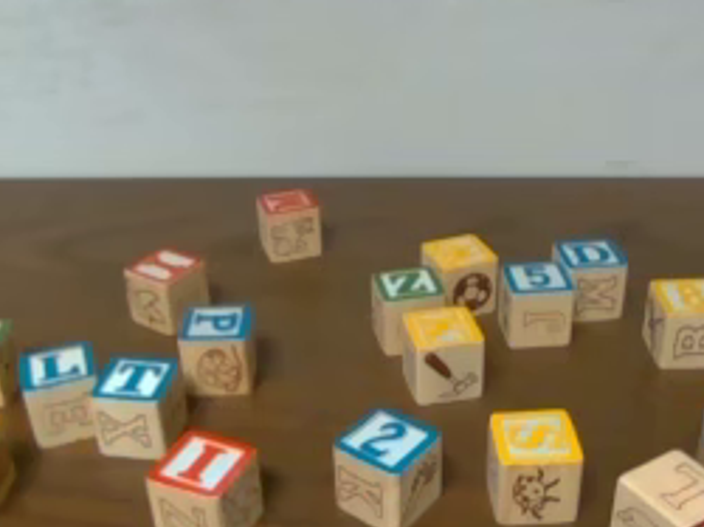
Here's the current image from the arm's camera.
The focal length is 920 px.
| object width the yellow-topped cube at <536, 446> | 3.3cm |
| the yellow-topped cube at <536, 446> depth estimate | 32.7cm |
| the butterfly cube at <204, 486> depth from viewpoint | 31.7cm |
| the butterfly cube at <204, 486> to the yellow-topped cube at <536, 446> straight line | 11.8cm |
